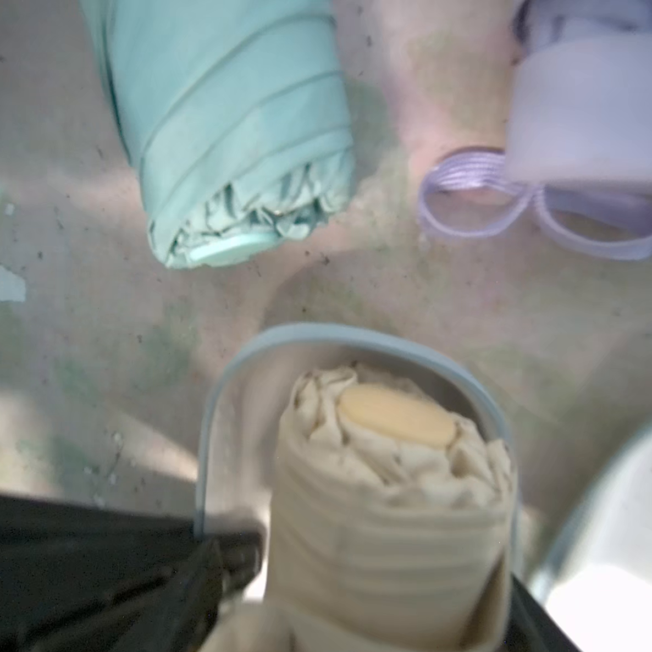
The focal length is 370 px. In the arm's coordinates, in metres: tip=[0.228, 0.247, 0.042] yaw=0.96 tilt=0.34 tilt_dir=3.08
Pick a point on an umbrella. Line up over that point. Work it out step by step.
Umbrella: pixel (394, 514)
Spot straight below the gripper: (352, 485)
Offset right in the image ≈ 0.014 m
Offset up in the image ≈ 0.028 m, ignoring height (the point only appears below the landing spot because of the viewpoint)
Image right, in the arm's axes = (cos(yaw), sin(yaw)) = (cos(0.96), sin(0.96)) = (0.574, 0.819)
Image up, in the arm's axes = (-sin(yaw), cos(yaw)) = (-0.819, 0.574)
Move = offset right · image right + offset up · image up = 0.014 · (0.574, 0.819) + 0.028 · (-0.819, 0.574) = (-0.015, 0.028) m
Goal = tip + move = (0.228, 0.247) + (-0.015, 0.028) = (0.213, 0.275) m
Length of the move = √((-0.015)² + 0.028²) = 0.032 m
Lined up to begin with (within 0.02 m)? 0.032 ≥ 0.02, so no
